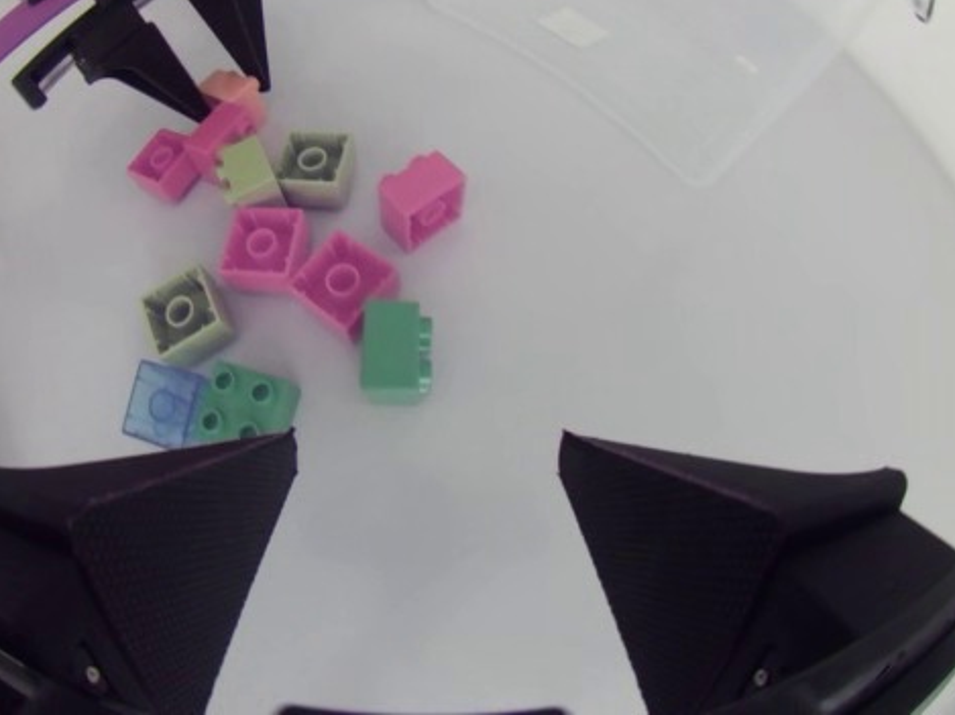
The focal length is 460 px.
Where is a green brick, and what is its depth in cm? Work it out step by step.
Position in the image: (396, 349)
Edge pixels: (361, 352), (430, 352)
Apparent size = 430 - 361 = 69 px
True size ≈ 2.4 cm
Distance from the camera = focal length * true size / apparent size = 460 * 2.4 / 69 = 16.0 cm
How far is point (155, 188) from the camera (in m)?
0.199
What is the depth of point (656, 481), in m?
0.066
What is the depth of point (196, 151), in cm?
18.8
